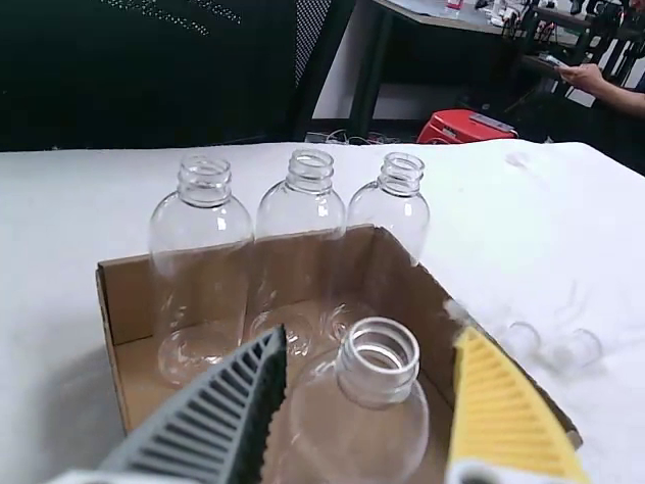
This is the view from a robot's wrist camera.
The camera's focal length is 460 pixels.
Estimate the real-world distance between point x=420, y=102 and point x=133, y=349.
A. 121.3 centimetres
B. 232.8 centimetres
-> B
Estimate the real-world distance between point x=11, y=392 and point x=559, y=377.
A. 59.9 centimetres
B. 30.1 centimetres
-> B
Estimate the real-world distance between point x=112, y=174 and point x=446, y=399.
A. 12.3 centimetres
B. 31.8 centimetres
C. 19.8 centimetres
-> B
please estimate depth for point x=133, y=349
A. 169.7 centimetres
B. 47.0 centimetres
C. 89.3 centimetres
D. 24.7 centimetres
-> D
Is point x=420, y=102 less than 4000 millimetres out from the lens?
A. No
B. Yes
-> B
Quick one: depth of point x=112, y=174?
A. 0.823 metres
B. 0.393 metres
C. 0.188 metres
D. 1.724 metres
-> B
